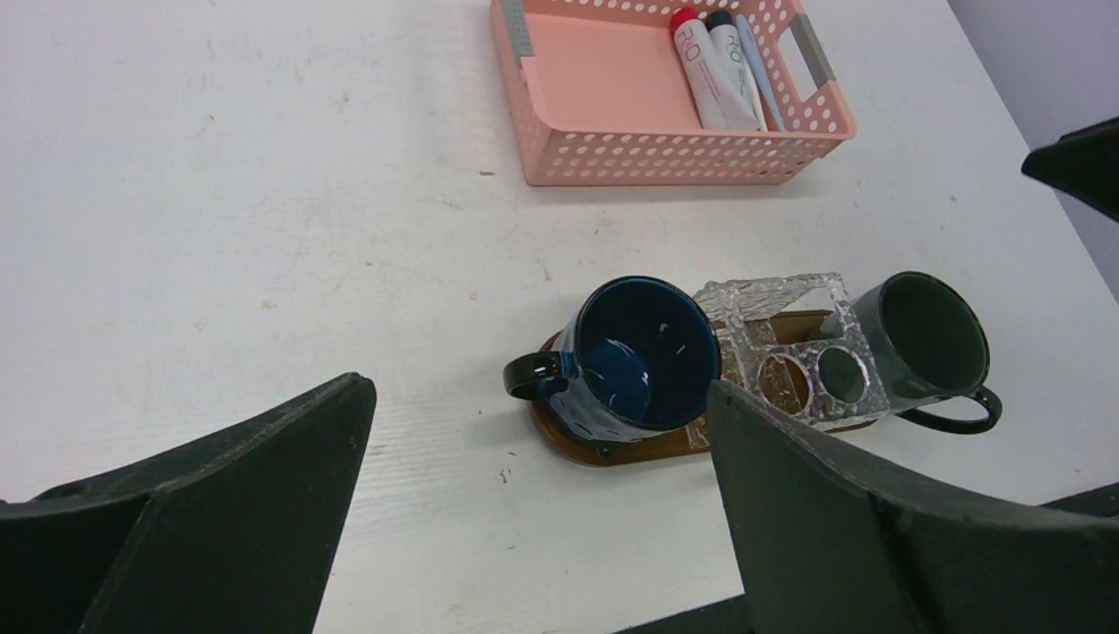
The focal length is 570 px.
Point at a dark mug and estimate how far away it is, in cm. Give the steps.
Pixel: (919, 322)
Endpoints: (901, 273), (960, 433)
Span in pixels = √((960 - 901)² + (433 - 273)²) = 171 px
Physical span ≈ 12.5 cm
Distance = focal length × physical span / span in pixels = 570 × 12.5 / 171 = 41.7 cm
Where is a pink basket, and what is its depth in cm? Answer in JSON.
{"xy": [581, 86], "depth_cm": 52.5}
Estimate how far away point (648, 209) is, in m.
0.497
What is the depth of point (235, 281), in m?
0.373
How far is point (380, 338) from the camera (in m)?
0.388
